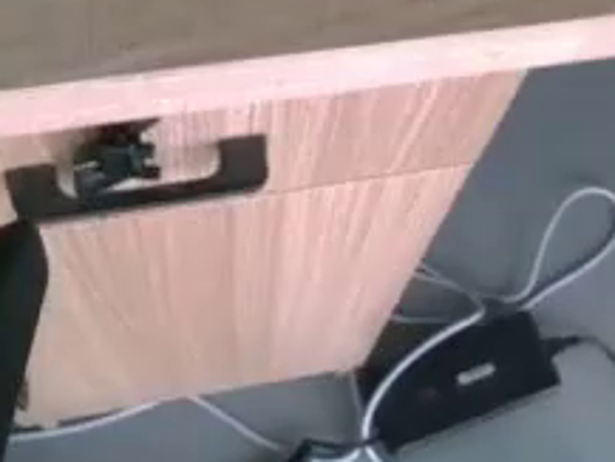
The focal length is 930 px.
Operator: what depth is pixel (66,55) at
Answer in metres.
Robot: 0.308 meters
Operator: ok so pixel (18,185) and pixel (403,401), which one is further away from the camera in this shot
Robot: pixel (403,401)
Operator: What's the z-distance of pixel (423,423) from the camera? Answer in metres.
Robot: 1.022 meters
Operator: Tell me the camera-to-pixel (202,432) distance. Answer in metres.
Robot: 1.014 meters
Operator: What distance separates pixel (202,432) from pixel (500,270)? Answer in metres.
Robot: 0.403 meters
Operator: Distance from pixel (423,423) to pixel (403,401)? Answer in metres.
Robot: 0.033 meters
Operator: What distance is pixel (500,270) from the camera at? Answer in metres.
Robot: 1.120 meters
